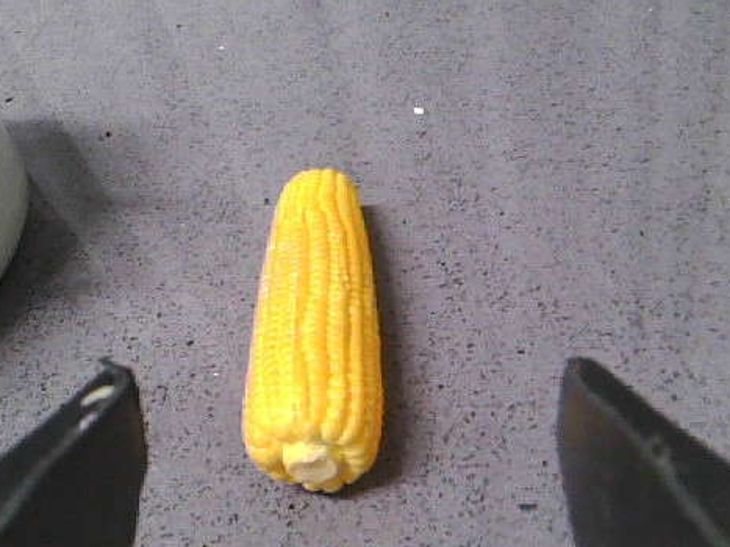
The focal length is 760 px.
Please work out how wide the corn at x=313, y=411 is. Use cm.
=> About 5.0 cm.
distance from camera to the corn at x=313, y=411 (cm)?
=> Its depth is about 26.0 cm.
